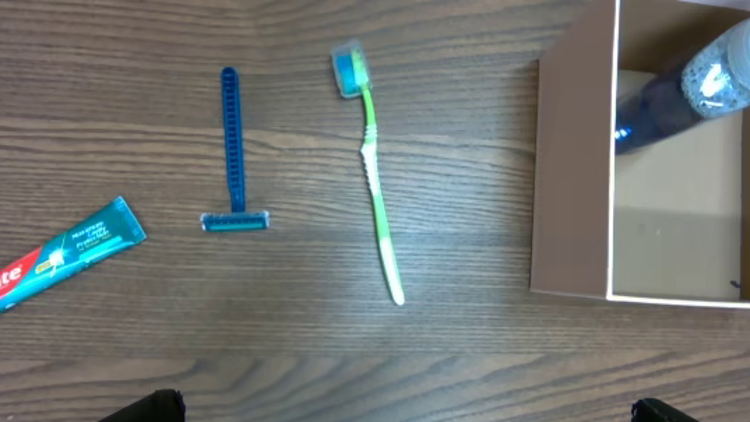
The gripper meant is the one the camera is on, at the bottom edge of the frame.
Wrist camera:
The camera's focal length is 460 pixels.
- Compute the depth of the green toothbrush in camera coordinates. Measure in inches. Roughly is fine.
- 13 inches
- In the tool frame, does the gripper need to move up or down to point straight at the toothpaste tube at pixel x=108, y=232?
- Down
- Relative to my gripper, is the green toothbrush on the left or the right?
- Left
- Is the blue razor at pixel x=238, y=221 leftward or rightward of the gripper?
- Left
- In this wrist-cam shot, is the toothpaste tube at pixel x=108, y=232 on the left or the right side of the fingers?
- Left
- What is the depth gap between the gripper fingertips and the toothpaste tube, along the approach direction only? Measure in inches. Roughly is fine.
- 8 inches
